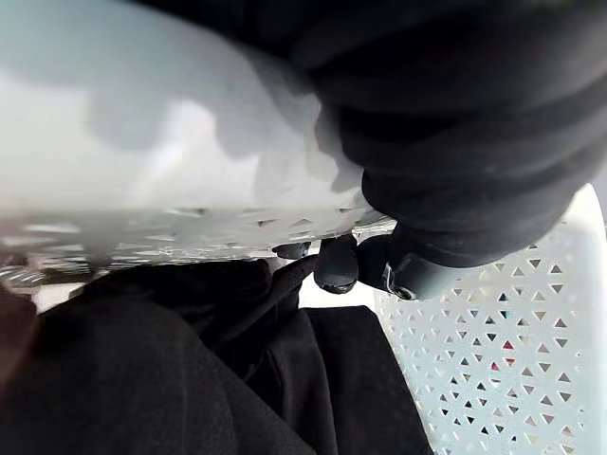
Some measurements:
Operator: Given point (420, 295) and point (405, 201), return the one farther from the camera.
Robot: point (420, 295)
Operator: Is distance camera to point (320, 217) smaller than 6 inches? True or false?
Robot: true
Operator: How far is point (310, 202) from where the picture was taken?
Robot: 3.1 inches
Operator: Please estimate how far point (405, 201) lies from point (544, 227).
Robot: 1.3 inches
